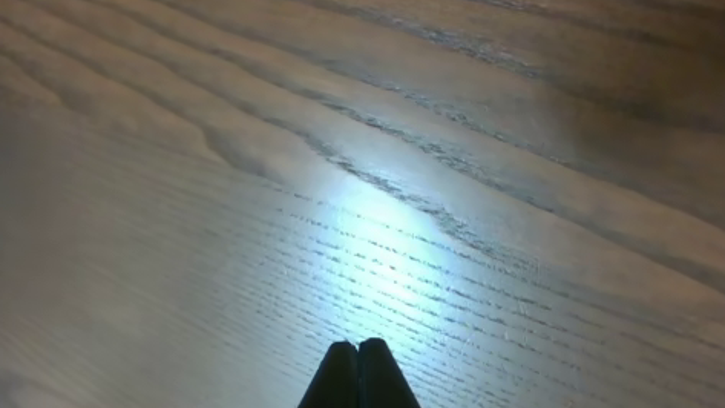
i need the depth for the spot at (475, 57)
(a) 0.044 m
(b) 0.076 m
(c) 0.025 m
(d) 0.134 m
(d)
Is it the case that the spot at (463, 163) lies farther from the camera than the spot at (209, 187)?
(a) Yes
(b) No
(b)
Give the depth of the spot at (431, 230) relative to the camera.
(a) 0.018 m
(b) 0.076 m
(c) 0.037 m
(d) 0.156 m
(d)
Find which of the spot at (687, 258) and the spot at (69, 223) lies farther from the camera.
(a) the spot at (687, 258)
(b) the spot at (69, 223)
(b)
What's the distance from my viewpoint to the spot at (244, 325)?
(a) 0.207 m
(b) 0.115 m
(a)
